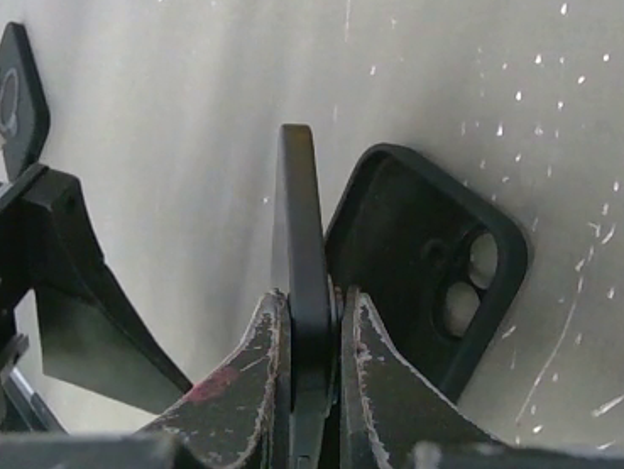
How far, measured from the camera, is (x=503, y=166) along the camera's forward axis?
19.8 cm

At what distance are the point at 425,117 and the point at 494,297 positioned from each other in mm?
67

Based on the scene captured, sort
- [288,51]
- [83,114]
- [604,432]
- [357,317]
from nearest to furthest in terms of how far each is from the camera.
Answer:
[357,317] < [604,432] < [288,51] < [83,114]

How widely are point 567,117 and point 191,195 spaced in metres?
0.208

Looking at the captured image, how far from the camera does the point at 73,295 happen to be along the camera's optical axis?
10.28 inches

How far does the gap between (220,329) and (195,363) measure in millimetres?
28

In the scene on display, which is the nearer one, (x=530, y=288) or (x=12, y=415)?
(x=530, y=288)

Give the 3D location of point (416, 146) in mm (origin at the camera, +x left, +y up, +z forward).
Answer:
(-36, 30, 225)

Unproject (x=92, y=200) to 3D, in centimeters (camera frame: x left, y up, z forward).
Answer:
(14.4, 2.2, 44.1)

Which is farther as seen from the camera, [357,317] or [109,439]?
[357,317]

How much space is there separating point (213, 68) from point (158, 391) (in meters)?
0.159

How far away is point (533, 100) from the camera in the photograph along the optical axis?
191 millimetres

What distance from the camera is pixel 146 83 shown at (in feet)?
1.284

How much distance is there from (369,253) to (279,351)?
0.130 metres

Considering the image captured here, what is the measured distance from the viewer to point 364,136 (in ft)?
0.807

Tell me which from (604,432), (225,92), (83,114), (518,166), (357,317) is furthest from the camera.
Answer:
(83,114)

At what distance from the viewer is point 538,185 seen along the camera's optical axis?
0.188 metres

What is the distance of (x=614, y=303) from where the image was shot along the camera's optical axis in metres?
0.169

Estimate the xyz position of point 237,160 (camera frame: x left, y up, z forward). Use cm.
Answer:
(3.4, 3.5, 31.0)

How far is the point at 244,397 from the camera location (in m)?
0.089

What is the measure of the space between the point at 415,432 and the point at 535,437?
0.125 metres

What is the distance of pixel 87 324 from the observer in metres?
0.269

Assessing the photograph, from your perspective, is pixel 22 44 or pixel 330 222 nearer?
pixel 330 222
